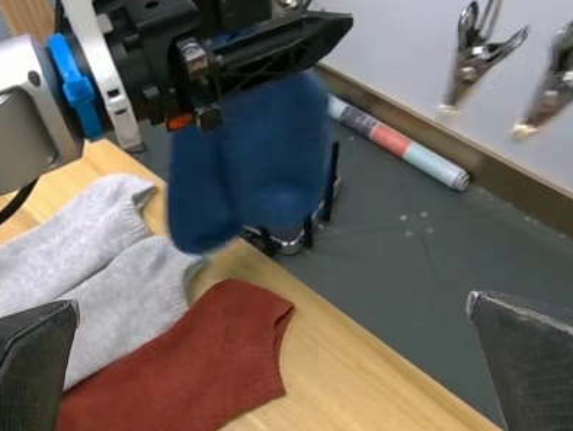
[request] Which has the larger depth value, the hanging blue fabric sock at (x=240, y=162) or the spot at (x=183, y=281)?
[reply] the spot at (x=183, y=281)
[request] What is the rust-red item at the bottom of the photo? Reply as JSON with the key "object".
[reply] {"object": "sock"}
[request] Answer this for the image: the spot at (x=21, y=281) closer to the camera than the spot at (x=42, y=85)?
[reply] no
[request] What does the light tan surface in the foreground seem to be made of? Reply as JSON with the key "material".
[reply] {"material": "wood"}
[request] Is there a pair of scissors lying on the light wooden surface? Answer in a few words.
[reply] No, there isn't.
